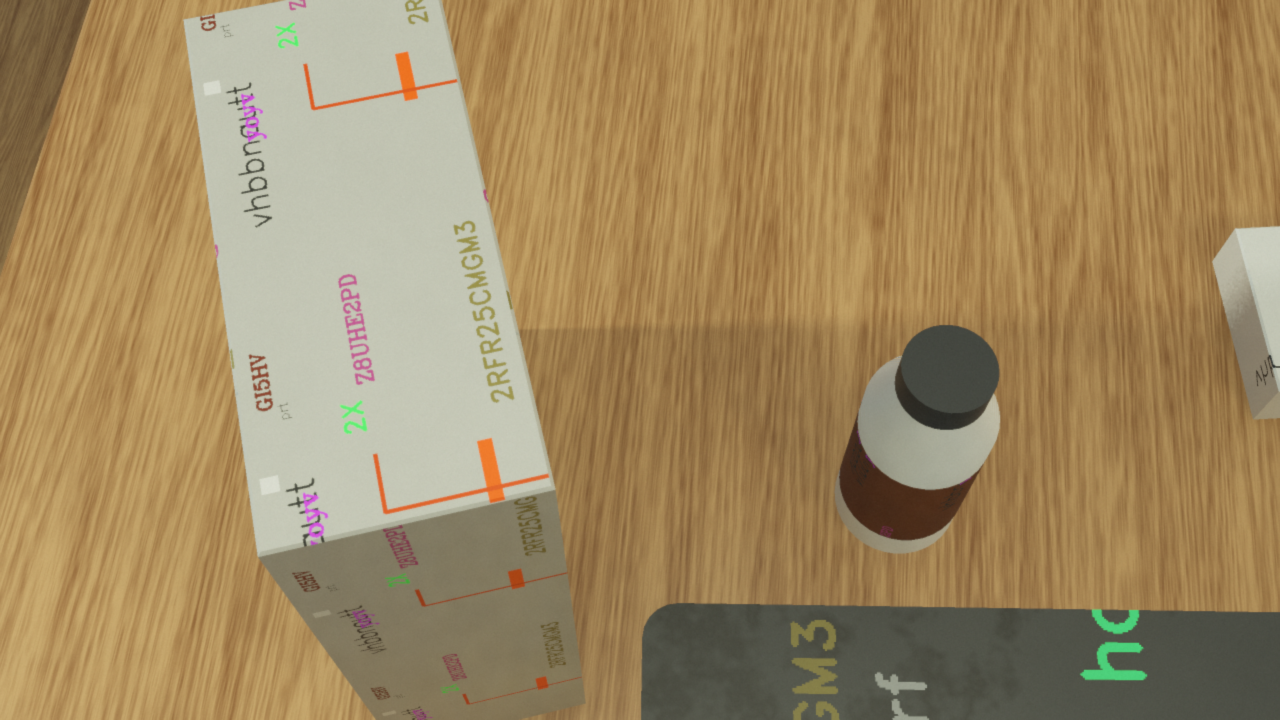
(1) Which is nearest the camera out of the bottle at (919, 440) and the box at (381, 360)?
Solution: the box
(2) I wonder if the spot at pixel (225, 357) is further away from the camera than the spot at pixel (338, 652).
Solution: yes
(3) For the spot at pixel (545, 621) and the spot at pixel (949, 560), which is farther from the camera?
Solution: the spot at pixel (949, 560)
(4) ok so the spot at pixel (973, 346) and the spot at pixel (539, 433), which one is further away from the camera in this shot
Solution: the spot at pixel (973, 346)
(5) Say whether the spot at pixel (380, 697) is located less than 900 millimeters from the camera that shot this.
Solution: yes
